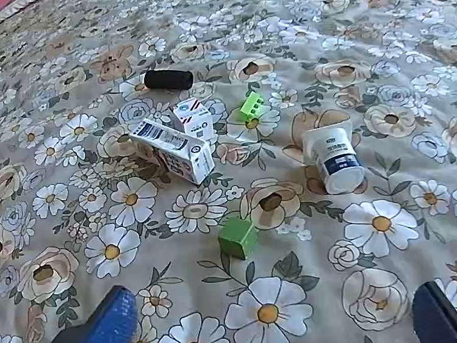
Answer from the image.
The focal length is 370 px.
The horizontal direction the white cylindrical bottle must move in the image to reach the black cylinder is left.
Which way the white cylindrical bottle moves to reach the green ridged block located at (252, 105), left or right in the image: left.
direction to move the green cube located at (238, 238) to reach the black cylinder, left or right: left
The way the green ridged block located at (252, 105) must go, vertically in the frame, to land at the green cube located at (238, 238) is down.
Relative to the green cube located at (238, 238), the black cylinder in camera depth is farther.
